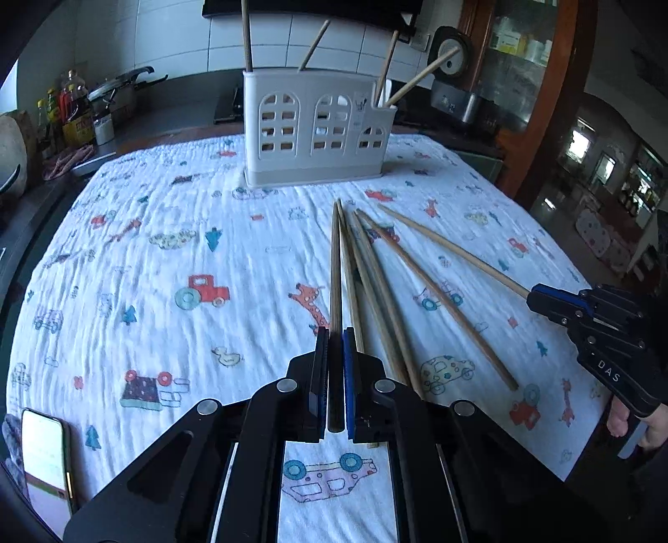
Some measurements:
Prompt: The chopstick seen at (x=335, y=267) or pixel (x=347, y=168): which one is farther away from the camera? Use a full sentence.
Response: Of the two, the chopstick seen at (x=335, y=267) and pixel (x=347, y=168), the farther is pixel (x=347, y=168).

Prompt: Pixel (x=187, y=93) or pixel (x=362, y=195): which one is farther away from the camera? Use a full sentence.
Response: Of the two, pixel (x=187, y=93) and pixel (x=362, y=195), the farther is pixel (x=187, y=93).

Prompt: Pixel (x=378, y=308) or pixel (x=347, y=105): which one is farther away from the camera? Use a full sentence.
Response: Of the two, pixel (x=378, y=308) and pixel (x=347, y=105), the farther is pixel (x=347, y=105).

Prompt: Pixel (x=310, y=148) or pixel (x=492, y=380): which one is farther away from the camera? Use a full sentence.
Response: Of the two, pixel (x=310, y=148) and pixel (x=492, y=380), the farther is pixel (x=310, y=148).

